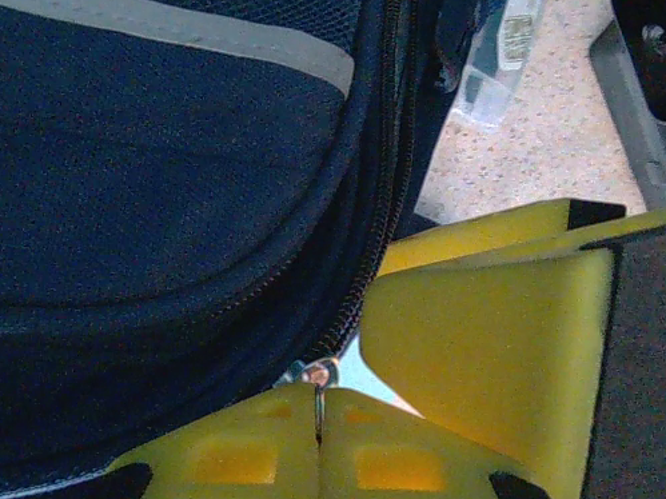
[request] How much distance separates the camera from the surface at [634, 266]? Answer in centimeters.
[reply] Roughly 6.2 cm from the viewpoint.
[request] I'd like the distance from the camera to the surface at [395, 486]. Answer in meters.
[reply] Approximately 0.074 m.
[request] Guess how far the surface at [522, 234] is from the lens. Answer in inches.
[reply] 5.8 in from the camera.
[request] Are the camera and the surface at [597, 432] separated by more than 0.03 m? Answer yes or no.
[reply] Yes
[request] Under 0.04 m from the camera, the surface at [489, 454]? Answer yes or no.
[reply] No
